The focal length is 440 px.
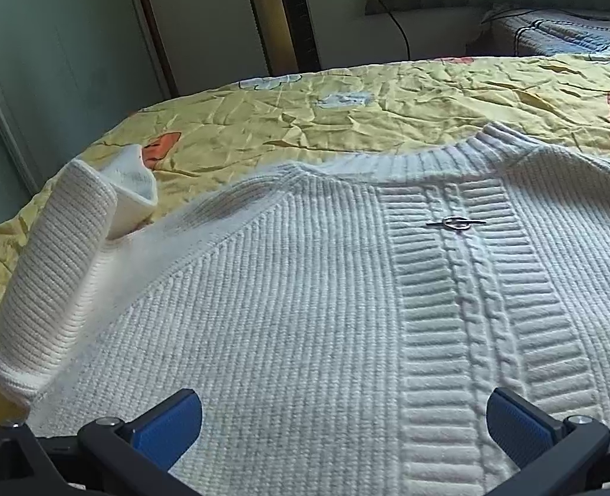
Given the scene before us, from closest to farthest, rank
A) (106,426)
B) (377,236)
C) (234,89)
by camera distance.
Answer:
(106,426) < (377,236) < (234,89)

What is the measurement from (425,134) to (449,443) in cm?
31.6

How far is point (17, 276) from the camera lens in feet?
0.81

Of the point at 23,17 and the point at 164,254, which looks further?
the point at 23,17

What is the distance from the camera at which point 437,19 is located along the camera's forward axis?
121.1 cm

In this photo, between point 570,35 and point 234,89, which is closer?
point 234,89

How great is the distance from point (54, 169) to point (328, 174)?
87.3 cm

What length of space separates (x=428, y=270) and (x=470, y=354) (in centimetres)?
6.1

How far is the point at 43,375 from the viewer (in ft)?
0.76

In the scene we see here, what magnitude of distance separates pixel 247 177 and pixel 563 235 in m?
0.23

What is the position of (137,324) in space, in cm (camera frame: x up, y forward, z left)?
(-4.0, 22.9, 9.3)

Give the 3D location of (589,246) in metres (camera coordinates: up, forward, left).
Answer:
(0.004, 0.222, -0.167)

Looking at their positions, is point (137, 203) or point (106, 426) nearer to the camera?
point (106, 426)

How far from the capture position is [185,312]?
236 millimetres

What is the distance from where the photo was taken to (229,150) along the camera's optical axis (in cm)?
45.9

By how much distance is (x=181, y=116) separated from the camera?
0.63 metres

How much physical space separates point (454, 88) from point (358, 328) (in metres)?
0.40

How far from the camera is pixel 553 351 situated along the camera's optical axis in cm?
17.3

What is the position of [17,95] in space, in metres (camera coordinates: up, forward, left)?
(0.354, 0.799, 0.650)

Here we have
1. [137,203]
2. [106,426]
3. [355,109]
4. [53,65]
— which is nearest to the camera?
[106,426]

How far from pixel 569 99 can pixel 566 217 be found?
0.28 m

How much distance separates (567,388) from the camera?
157mm

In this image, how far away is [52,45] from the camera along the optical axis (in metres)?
0.90
